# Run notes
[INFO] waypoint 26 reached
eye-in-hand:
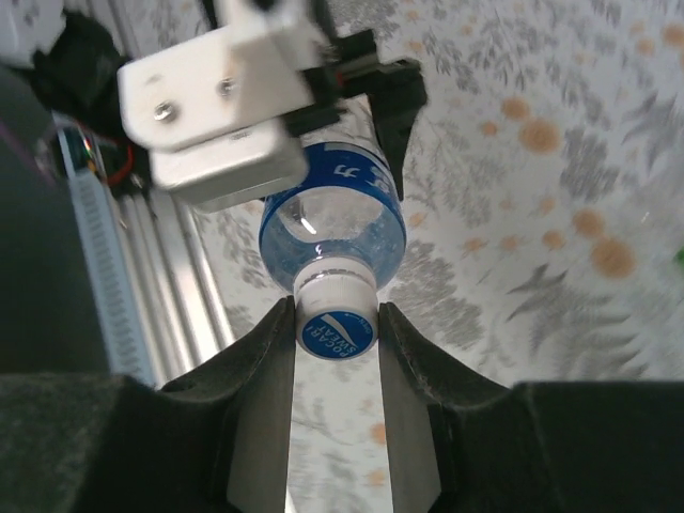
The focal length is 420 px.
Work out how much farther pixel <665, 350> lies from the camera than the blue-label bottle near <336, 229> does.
Approximately 20.9 centimeters.
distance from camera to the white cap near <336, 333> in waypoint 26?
Approximately 13.7 centimeters.
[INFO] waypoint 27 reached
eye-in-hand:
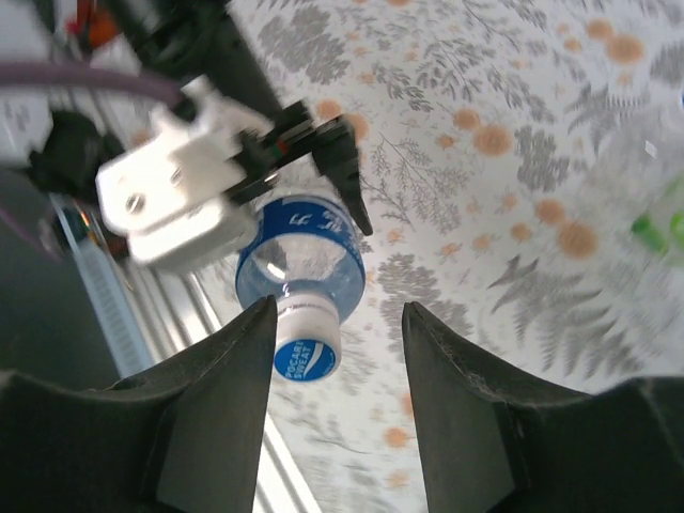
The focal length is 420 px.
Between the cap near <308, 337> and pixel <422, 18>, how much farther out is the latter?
Approximately 39.6 centimeters.
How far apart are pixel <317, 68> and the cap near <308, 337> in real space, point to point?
Approximately 49.1 centimeters.
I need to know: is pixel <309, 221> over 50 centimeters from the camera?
No.
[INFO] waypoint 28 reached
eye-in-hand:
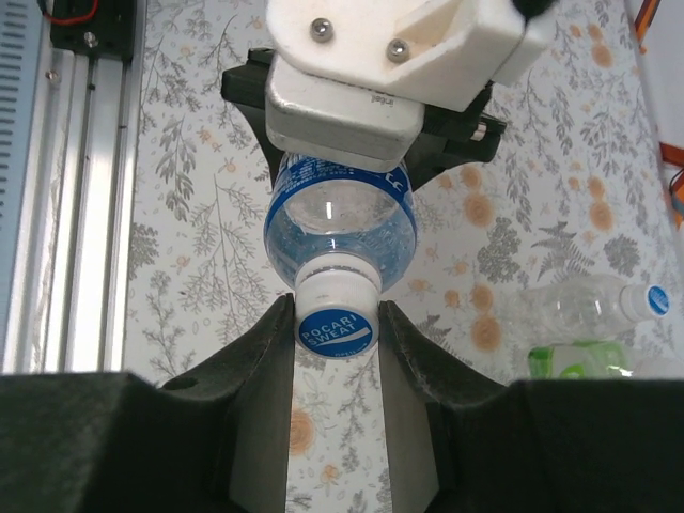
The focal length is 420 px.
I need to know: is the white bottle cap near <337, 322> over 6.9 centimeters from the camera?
Yes.
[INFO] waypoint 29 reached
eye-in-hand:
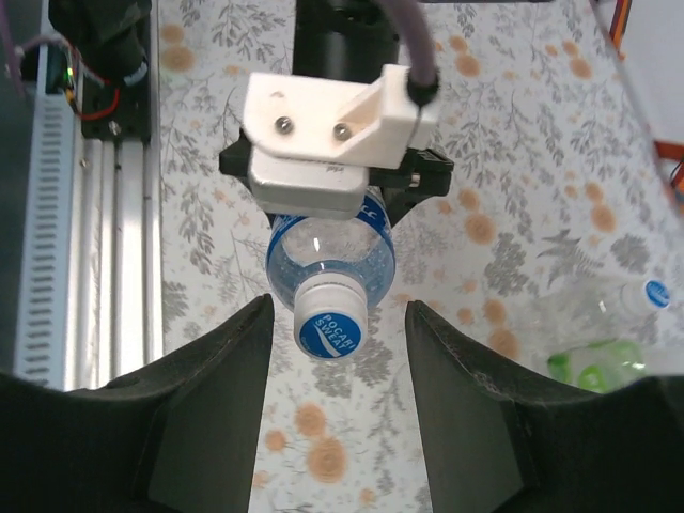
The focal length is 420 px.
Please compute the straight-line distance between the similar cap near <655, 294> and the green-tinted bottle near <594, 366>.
Approximately 9.1 centimeters.
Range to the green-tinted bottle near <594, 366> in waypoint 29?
Approximately 40.6 centimeters.
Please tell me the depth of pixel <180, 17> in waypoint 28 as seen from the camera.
Approximately 44.8 centimeters.
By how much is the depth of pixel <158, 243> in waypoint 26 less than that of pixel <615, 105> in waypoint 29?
19.3 centimeters.
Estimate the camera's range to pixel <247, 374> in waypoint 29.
Approximately 10.9 centimeters.
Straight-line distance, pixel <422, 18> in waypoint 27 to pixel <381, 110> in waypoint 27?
Approximately 15.1 centimeters.
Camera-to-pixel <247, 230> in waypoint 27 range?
Approximately 16.3 centimeters.
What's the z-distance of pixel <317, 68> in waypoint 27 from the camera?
Approximately 56.5 centimeters.
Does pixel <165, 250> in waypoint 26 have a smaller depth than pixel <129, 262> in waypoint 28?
No.
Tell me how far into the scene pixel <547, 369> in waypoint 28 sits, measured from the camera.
Approximately 42.8 centimeters.
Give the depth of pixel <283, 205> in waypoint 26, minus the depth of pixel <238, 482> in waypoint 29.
7.1 centimeters.
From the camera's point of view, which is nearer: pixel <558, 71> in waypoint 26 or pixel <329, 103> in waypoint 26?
Pixel <329, 103> in waypoint 26.
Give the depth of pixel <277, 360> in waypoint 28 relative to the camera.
Approximately 10.4 centimeters.
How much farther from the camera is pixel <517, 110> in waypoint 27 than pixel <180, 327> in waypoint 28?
11.2 centimeters.
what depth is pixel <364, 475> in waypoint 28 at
Approximately 40.4 centimeters.
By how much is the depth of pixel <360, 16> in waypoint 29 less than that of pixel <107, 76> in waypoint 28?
21.7 centimeters.
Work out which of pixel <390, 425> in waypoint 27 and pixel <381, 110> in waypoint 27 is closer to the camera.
Pixel <390, 425> in waypoint 27.
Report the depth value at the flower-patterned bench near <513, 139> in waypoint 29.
Approximately 59.4 centimeters.
